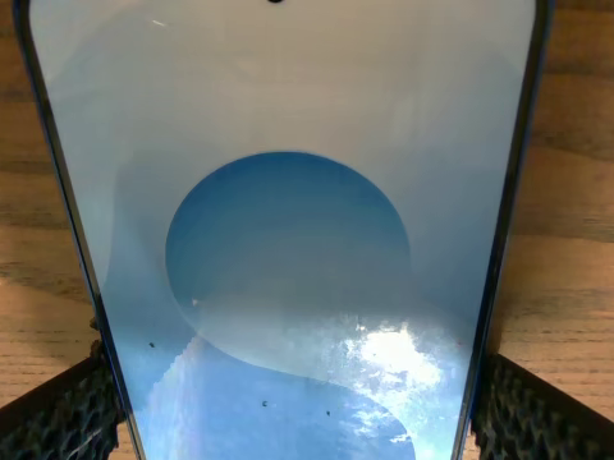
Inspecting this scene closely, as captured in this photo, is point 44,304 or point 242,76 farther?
point 44,304

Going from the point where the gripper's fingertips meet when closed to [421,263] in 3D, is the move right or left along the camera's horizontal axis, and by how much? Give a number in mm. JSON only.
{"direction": "right", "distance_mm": 24}

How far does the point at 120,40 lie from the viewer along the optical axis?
0.201 feet

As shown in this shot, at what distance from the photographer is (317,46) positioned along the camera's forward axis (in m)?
0.061

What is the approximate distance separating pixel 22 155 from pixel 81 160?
0.014m

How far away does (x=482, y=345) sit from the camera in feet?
0.291

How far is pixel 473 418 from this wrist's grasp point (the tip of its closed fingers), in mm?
44

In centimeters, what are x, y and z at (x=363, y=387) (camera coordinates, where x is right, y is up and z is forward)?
(1.2, -3.4, 8.8)

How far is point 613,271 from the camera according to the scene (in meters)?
0.085

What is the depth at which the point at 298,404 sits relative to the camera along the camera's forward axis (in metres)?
0.090

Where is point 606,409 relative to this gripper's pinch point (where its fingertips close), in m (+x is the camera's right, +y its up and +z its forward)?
(0.076, -0.010, 0.007)

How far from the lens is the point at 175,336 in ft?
0.273

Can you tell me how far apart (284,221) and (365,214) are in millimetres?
14

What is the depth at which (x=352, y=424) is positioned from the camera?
0.302 feet

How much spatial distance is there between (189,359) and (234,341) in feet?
0.036

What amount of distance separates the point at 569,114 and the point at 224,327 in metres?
0.074

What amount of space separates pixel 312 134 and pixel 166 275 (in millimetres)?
38

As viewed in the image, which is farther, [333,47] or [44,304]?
[44,304]

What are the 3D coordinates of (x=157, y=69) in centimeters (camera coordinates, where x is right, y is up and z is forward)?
(-2.3, 2.5, 6.3)

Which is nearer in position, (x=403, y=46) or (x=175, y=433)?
(x=403, y=46)

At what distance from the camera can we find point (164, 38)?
61mm

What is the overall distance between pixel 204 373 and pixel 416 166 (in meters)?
0.060

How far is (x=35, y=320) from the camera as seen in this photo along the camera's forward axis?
89 millimetres

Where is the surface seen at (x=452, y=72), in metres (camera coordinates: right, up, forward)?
(0.022, 0.024, 0.064)
